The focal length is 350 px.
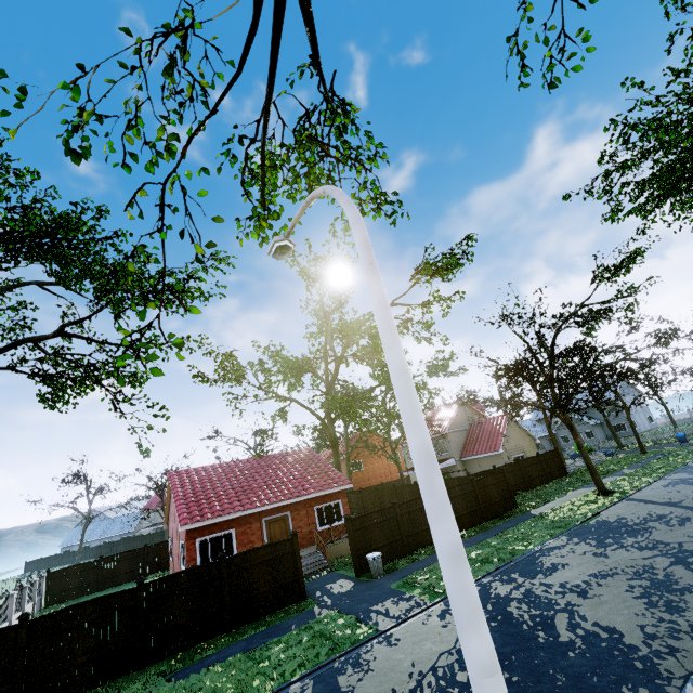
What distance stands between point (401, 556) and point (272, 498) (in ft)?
26.7

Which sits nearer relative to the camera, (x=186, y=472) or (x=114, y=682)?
(x=114, y=682)

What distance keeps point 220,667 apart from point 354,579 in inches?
264

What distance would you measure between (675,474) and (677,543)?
48.3 ft

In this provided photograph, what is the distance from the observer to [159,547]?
30734mm

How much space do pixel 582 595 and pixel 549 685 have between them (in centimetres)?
421

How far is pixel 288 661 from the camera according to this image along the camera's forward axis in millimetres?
9781

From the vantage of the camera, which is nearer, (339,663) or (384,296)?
(384,296)

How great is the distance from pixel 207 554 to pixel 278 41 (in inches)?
847

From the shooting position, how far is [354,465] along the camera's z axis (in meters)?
49.0

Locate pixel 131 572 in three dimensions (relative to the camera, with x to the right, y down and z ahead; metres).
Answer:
(-18.09, 19.00, 29.16)

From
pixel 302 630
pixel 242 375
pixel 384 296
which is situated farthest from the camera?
pixel 242 375

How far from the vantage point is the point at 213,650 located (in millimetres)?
11461

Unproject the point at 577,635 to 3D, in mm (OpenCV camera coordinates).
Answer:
(5338, 6662, 8000)

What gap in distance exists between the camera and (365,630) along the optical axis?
10539mm

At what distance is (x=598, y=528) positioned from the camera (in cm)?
1520

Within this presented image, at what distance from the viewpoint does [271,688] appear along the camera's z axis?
341 inches

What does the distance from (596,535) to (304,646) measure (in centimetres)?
1240

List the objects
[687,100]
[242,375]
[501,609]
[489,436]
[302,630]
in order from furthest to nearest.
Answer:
1. [489,436]
2. [242,375]
3. [687,100]
4. [302,630]
5. [501,609]

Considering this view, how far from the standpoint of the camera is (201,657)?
11312 mm

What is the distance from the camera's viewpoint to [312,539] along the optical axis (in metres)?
21.4

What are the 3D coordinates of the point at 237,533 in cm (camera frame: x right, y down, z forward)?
(-614, 1054, 1955)
